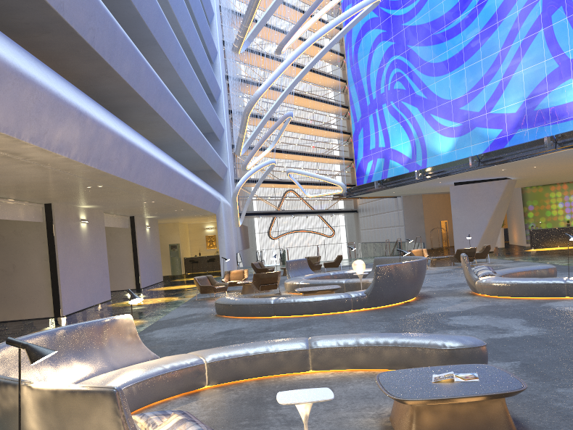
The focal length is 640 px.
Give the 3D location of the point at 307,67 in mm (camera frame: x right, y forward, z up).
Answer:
(994, 31440, 7112)

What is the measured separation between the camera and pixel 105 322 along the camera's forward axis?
7624 mm

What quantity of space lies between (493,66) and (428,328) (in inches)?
865

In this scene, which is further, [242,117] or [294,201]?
[294,201]

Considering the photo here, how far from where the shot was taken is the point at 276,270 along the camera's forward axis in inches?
1425

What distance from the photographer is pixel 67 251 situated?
20.0 meters

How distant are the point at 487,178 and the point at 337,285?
68.9 ft

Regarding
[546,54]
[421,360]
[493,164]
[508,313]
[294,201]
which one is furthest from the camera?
[294,201]

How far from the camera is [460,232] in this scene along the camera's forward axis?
120 ft

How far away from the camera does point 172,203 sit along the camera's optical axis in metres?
24.2

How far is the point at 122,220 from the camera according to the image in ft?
95.0

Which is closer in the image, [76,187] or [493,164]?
[76,187]

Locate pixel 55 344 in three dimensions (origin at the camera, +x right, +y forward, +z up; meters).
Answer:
(-2.51, 6.89, -1.41)

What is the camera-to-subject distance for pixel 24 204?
1772 centimetres

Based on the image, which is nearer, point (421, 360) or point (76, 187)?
point (421, 360)

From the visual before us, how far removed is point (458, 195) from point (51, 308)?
2481 cm

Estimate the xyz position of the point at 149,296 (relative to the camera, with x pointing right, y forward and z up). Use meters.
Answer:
(-5.33, 24.71, -3.15)

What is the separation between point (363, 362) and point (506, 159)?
20988mm

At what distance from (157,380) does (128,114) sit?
1753cm

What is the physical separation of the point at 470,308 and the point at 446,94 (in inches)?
889

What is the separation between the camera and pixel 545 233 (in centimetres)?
3594

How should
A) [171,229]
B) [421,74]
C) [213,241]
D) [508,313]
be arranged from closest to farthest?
[508,313] → [421,74] → [171,229] → [213,241]

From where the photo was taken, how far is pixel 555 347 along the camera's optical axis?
8.58 m
